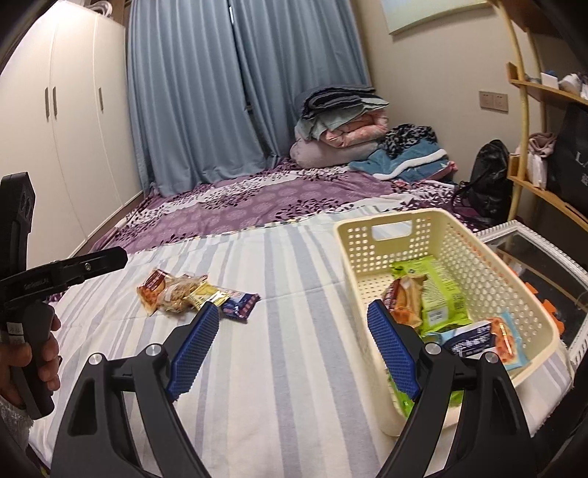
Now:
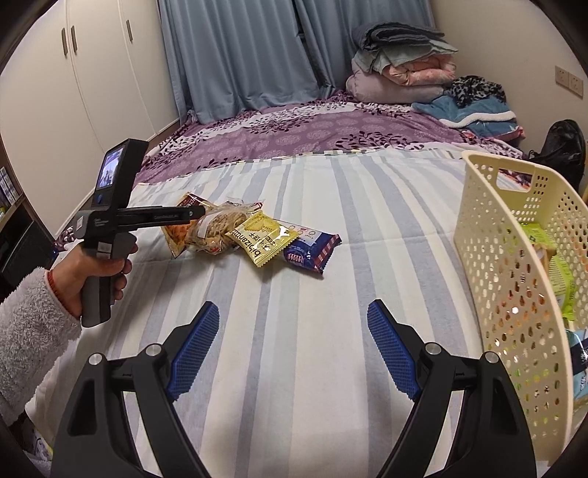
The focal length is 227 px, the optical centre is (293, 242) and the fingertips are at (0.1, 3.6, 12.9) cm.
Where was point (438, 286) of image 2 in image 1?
[326, 320]
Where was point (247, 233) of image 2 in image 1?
[197, 297]
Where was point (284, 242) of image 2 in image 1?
[220, 301]
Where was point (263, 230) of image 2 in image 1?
[207, 294]
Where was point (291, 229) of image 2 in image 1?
[226, 293]
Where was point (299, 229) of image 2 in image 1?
[231, 292]
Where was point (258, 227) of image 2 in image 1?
[204, 292]
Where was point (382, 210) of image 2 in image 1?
[293, 273]
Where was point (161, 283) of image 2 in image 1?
[140, 335]
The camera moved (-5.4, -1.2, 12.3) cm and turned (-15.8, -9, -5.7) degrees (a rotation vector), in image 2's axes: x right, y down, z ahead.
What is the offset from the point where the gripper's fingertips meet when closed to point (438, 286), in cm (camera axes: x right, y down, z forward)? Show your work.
In image 1: (326, 320)
Lens distortion: too large to triangulate
Depth by eye: about 18.6 cm
Right of the camera: about 14.2 cm
Down from the camera: about 4.3 cm
From the fingertips = (right, down, depth) - fingertips = (14.2, 4.3, 18.6) - (0.1, 3.6, 12.9) = (14.1, 0.7, 5.7) cm
Between the fingers? no
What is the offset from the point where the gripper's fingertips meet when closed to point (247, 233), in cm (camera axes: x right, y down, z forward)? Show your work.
In image 1: (197, 297)
Lens distortion: too large to triangulate
Depth by eye: about 24.6 cm
Right of the camera = (x - centre x) * depth / focal length = (247 - 293) * 24.6 / 227 = -5.0 cm
Down from the camera = (y - centre y) * depth / focal length = (233 - 242) * 24.6 / 227 = -1.0 cm
From the fingertips = (right, down, depth) - fingertips = (-5.0, -1.0, 24.6) - (0.1, 3.6, 12.9) = (-5.1, -4.6, 11.7) cm
Between the fingers? no
